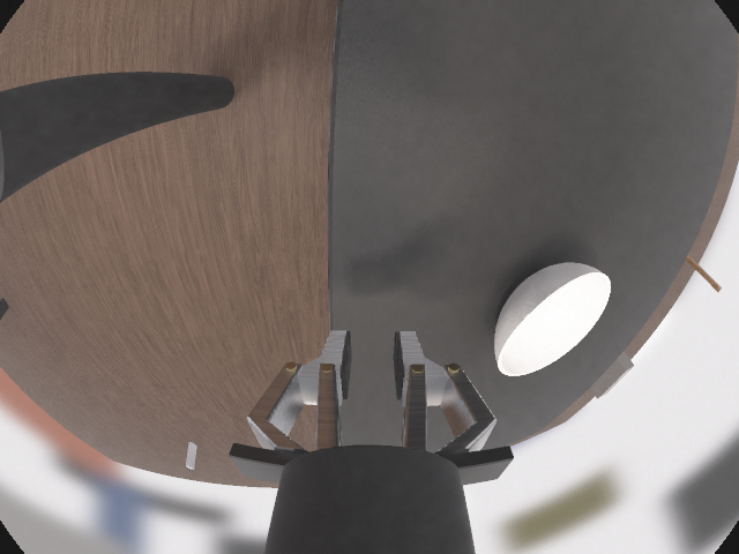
<question>I want to know how far the bowl @ (551, 319) is from pixel (265, 240). In millimetres, please.</question>
<answer>789 millimetres</answer>
<question>I want to know how far pixel (177, 106) is from pixel (527, 376). In millimetres, please.</question>
<answer>678 millimetres</answer>
<question>I want to know how far pixel (288, 317) is from pixel (248, 284). In millimetres, please.</question>
<answer>212 millimetres</answer>
